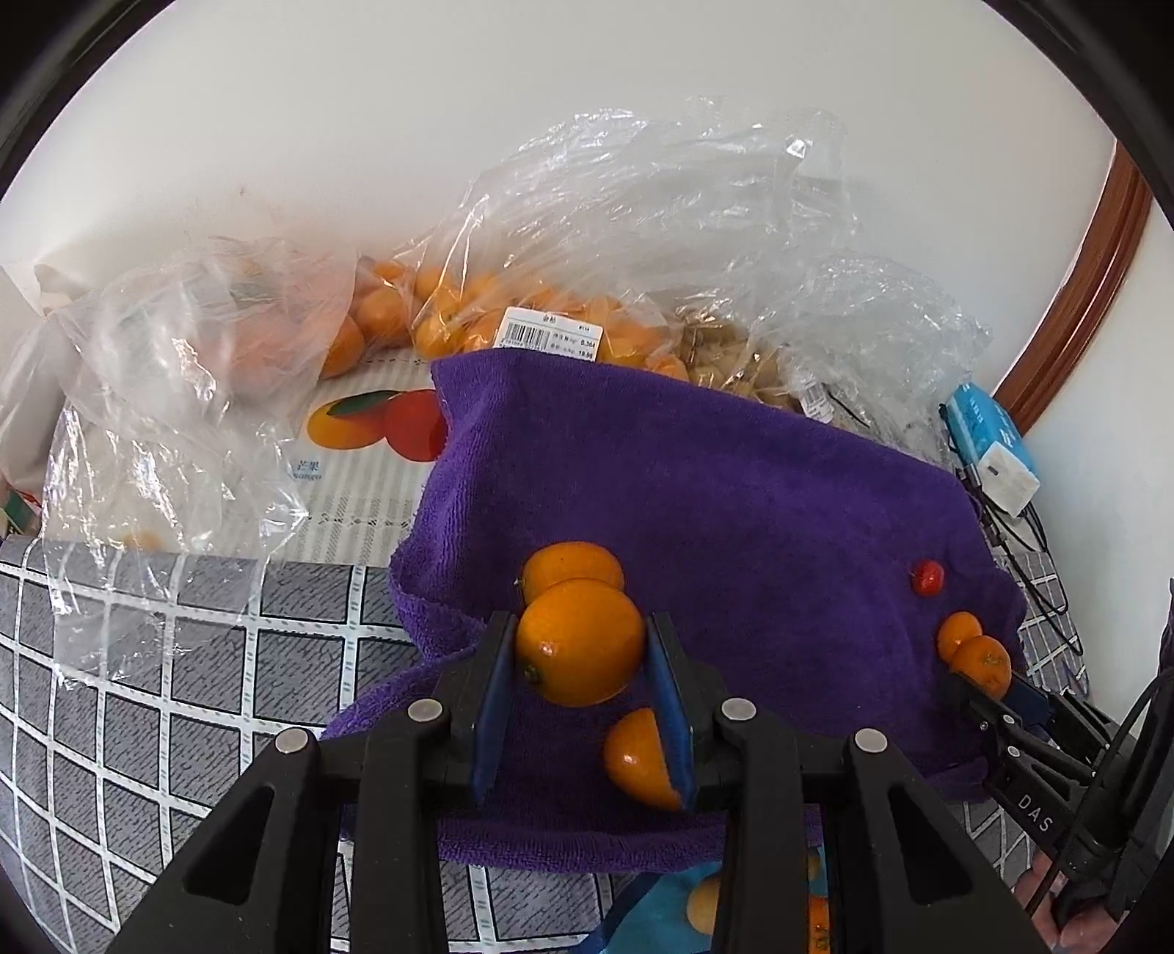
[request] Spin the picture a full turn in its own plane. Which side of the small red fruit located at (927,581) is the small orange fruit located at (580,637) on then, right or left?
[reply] left
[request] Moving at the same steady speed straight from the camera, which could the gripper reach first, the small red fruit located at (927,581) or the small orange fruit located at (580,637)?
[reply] the small orange fruit
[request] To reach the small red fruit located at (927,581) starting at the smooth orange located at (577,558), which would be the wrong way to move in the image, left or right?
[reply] left
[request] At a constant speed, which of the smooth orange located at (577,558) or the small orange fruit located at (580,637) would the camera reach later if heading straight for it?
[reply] the smooth orange
